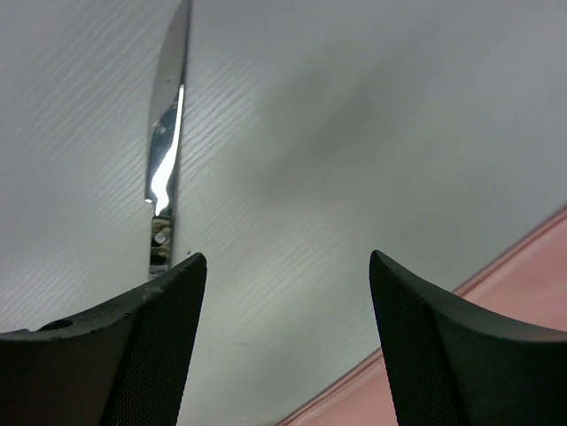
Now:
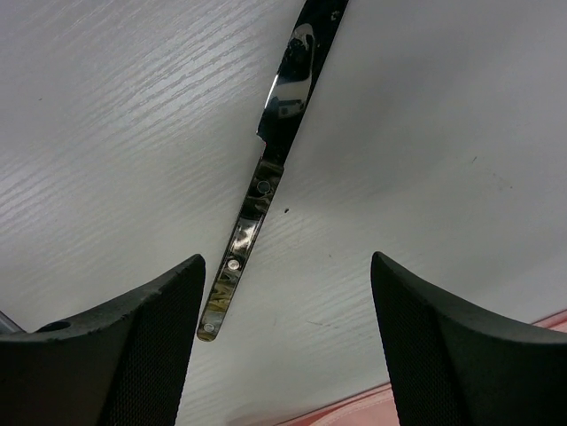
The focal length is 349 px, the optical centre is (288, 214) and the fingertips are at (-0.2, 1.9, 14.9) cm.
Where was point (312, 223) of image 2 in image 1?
[215, 258]
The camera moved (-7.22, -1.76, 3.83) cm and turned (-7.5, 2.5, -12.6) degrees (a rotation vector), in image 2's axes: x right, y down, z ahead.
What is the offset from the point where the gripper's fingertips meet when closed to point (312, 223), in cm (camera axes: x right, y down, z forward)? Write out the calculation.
In image 1: (215, 258)
Lens distortion: small
With the camera's turn undone = (215, 258) rotated by (7.5, -2.5, 12.6) degrees = (197, 194)
Shift in x = 197 − 312 = -115 px
Pixels from centre = 197 − 288 = -91 px
Depth = (focal length × move right − pixels from centre × move ahead) ÷ shift = (349 × (-7.22) − (-91) × 3.83) ÷ (-115) = (-2519.78 − (-348.53)) ÷ (-115) = -2171.25 ÷ (-115) = 18.9 cm
Right of the camera = (x − centre x) × depth ÷ focal length = (312 − 288) × 18.9 ÷ 349 = 1.3 cm
Down from the camera = (y − centre y) × depth ÷ focal length = (223 − 214) × 18.9 ÷ 349 = 0.5 cm
Offset = (right, down, depth) − fingertips = (1.3, 0.5, 18.9) − (-0.2, 1.9, 14.9) = (1.5, -1.4, 4.0) cm
If I closed now, would that point be between the fingertips? no
